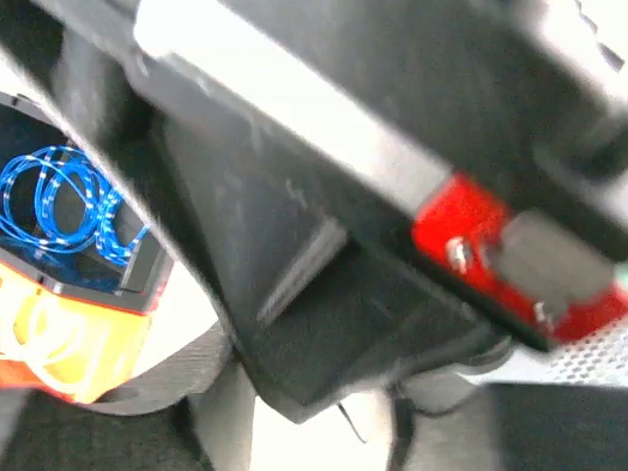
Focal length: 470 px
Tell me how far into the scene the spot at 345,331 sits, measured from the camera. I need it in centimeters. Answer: 7.3 centimeters
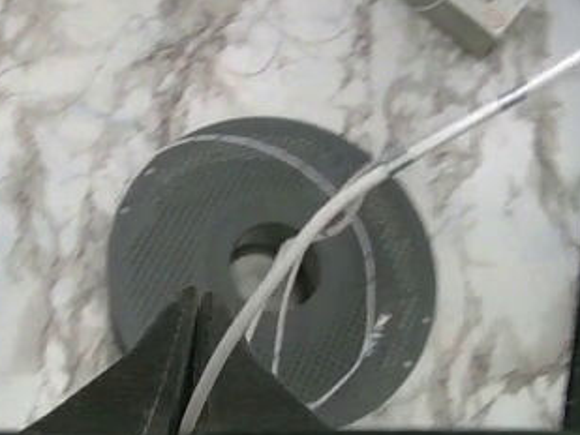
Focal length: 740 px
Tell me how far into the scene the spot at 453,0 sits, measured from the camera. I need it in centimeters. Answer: 58.8 centimeters
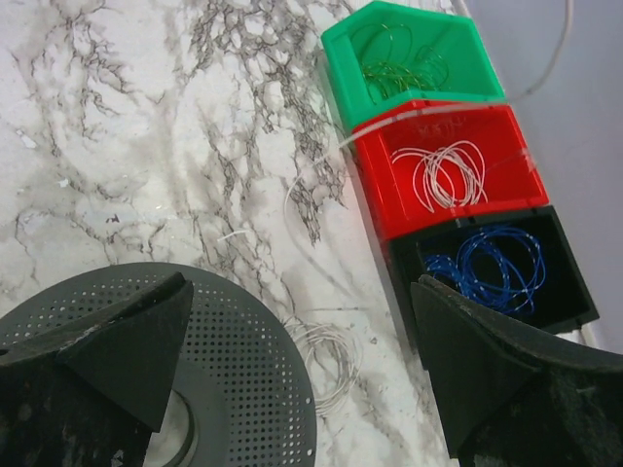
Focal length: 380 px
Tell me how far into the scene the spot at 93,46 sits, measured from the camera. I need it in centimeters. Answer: 34.0 centimeters
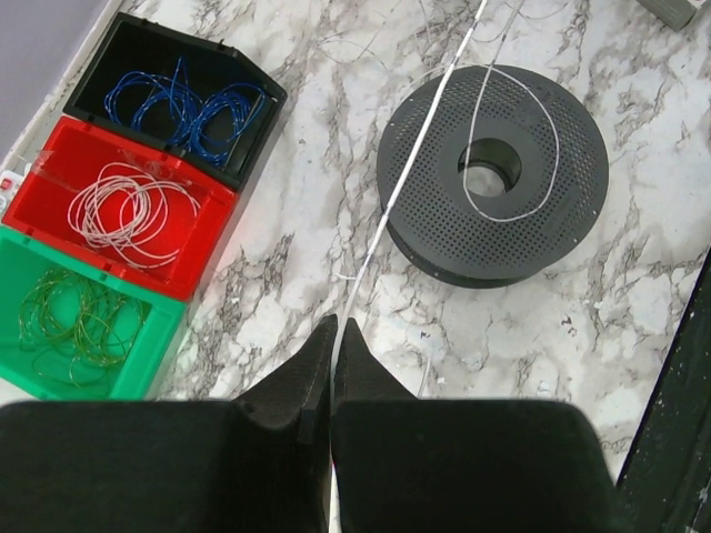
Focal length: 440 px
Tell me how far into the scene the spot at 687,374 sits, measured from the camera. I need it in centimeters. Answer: 39.7 centimeters
